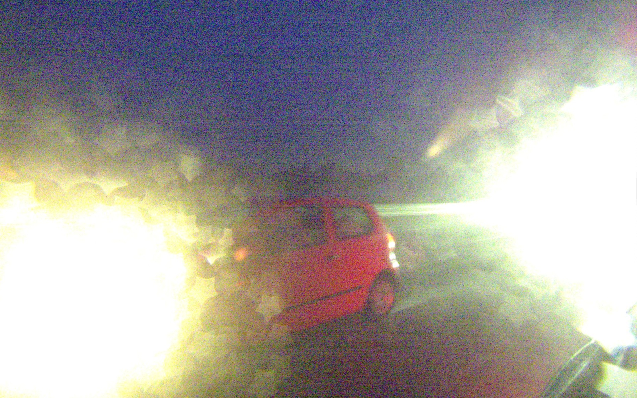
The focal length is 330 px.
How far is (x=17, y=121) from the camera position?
4.73 m

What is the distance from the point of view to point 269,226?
3.60 meters

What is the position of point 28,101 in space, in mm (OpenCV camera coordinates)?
(-4190, -1321, 4826)

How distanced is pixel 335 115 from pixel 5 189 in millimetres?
5082

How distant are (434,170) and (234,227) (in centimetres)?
332

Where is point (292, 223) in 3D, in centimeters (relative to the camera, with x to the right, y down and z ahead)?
(-21, 27, 325)

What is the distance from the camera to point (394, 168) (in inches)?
53.8

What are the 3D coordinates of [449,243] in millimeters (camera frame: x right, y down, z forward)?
(4372, 1496, 10647)

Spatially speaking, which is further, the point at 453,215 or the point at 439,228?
the point at 453,215

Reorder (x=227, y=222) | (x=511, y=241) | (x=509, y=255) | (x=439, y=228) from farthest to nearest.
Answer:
1. (x=439, y=228)
2. (x=511, y=241)
3. (x=509, y=255)
4. (x=227, y=222)

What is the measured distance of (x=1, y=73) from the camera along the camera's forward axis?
461cm

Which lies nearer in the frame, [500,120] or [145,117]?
[500,120]

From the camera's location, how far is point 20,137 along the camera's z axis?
4.76 metres

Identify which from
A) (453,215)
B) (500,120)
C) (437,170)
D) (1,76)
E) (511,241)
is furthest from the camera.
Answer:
(453,215)

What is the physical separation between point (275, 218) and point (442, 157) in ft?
8.07

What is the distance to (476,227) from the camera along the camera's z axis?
654 inches

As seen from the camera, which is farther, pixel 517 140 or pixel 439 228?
pixel 439 228

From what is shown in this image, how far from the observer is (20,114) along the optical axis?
476cm

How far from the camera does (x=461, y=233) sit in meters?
13.3

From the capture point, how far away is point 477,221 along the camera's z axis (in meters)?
20.6

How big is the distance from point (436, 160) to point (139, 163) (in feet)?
23.7

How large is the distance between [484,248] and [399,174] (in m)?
9.60

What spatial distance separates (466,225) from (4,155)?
60.3ft
